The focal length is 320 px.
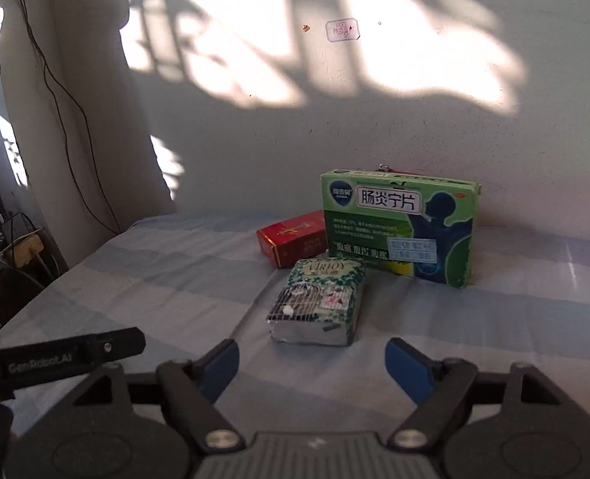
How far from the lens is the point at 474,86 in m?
0.245

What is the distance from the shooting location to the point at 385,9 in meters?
0.243

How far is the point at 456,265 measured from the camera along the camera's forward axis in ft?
0.706

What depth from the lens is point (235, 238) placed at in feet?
1.237

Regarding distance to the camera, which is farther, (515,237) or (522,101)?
(515,237)

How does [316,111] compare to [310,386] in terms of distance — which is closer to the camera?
[310,386]

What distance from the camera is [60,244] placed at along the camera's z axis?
1.751ft

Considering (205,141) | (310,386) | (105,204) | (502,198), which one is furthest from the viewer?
(105,204)

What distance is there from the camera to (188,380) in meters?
0.079

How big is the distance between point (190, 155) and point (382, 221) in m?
0.327

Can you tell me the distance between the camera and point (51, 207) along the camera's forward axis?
1.674 feet

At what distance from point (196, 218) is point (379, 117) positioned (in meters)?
0.301

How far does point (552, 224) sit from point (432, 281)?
0.601 ft

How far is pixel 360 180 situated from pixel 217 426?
0.211 metres

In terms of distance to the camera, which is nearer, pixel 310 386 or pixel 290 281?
pixel 310 386

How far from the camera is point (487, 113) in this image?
0.826 ft

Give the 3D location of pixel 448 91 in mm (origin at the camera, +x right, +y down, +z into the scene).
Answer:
(145, -148, 260)

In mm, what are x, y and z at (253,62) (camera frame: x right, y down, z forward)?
(-51, -210, 333)

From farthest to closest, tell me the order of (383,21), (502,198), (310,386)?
(502,198)
(383,21)
(310,386)

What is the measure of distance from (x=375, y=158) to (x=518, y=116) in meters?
0.163

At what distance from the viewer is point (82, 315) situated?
295 mm

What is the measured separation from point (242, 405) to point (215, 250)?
0.218m

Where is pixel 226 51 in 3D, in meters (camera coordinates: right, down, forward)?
(-0.087, -0.234, 0.339)
